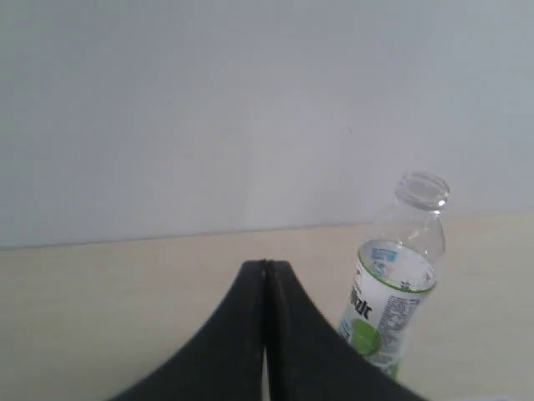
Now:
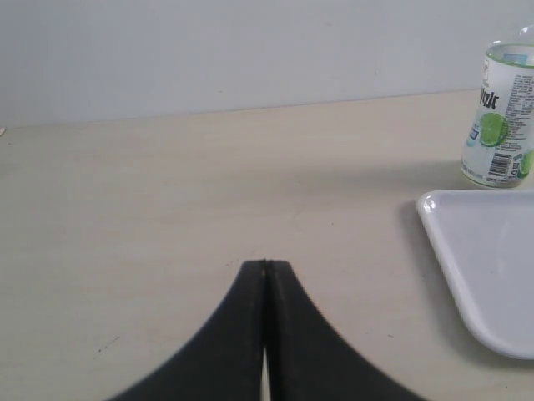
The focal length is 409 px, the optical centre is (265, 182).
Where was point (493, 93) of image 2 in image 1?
[366, 303]
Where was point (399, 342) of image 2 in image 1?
out of view
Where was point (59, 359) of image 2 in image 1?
out of view
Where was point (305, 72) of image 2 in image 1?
[164, 208]
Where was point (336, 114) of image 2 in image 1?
[197, 260]
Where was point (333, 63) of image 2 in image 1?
[196, 201]
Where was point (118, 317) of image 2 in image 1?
out of view
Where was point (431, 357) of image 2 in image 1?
out of view
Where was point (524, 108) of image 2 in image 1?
[396, 324]
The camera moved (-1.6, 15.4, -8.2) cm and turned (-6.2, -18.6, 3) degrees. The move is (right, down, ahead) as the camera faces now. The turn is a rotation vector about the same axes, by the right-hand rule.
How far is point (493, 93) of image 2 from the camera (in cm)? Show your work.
Match in image 1: (366, 303)
Lens distortion: small
With the camera's turn undone = (366, 303) rotated by (6.2, 18.6, -3) degrees = (526, 260)
Shift in y = 260 - 93 = 167 px
Pixels from centre = 260 - 182 = 78 px
Depth = (focal length * move down - pixels from centre * move ahead) / shift = (409 * 15.4 - 78 * (-8.2)) / 167 = (6298.6 - (-639.6)) / 167 = 6938.2 / 167 = 41.5 cm
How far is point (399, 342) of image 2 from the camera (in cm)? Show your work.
Match in image 1: out of view, so can't triangulate
Estimated depth: about 30.7 cm
